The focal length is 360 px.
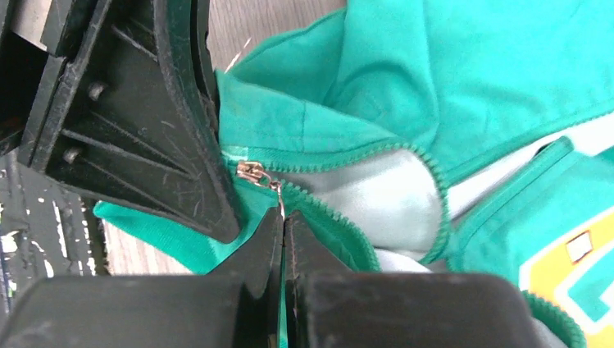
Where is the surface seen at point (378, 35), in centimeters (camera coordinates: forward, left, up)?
(20.2, -4.0, 7.8)

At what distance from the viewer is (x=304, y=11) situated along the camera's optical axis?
255mm

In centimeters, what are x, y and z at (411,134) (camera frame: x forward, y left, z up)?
(21.0, -6.1, 2.3)

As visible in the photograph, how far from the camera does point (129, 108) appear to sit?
0.403 feet

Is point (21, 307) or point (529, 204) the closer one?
point (21, 307)

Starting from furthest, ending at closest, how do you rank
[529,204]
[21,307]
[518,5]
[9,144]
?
[518,5], [529,204], [9,144], [21,307]

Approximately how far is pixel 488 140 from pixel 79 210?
10.76 inches

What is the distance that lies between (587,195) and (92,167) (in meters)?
0.243

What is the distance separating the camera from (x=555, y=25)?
0.710 ft

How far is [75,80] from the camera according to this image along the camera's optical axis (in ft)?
0.338

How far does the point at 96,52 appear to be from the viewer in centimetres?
10.1

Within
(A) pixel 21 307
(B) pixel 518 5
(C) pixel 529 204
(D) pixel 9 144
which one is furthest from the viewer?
(B) pixel 518 5

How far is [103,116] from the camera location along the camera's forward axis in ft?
0.409

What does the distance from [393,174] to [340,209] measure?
1.03 inches

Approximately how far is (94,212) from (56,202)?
0.139 ft

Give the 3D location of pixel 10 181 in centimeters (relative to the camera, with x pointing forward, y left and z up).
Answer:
(23.5, 20.7, -0.5)

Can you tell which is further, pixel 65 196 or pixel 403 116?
pixel 65 196

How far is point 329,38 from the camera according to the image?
0.718 feet

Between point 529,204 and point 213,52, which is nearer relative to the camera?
point 529,204

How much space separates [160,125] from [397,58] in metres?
0.138

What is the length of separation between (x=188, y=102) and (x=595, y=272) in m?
0.222

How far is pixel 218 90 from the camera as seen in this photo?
149 millimetres

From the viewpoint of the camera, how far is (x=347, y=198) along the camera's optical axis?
150mm
